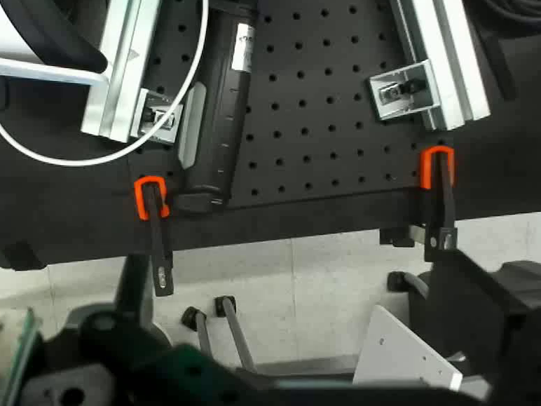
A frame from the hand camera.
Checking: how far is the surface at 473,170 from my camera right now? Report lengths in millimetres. 523 millimetres or so.
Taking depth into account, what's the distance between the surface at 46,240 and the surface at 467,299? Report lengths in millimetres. Around 399 millimetres.
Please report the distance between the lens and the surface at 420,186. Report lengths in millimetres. I'd estimate 509 millimetres.
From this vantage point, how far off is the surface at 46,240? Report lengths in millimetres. The surface at 46,240 sits about 450 millimetres away.
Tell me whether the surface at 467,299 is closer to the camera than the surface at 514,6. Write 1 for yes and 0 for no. 1
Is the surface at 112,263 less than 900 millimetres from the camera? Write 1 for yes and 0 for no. 0
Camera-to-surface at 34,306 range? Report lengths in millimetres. It's roughly 1204 millimetres from the lens.
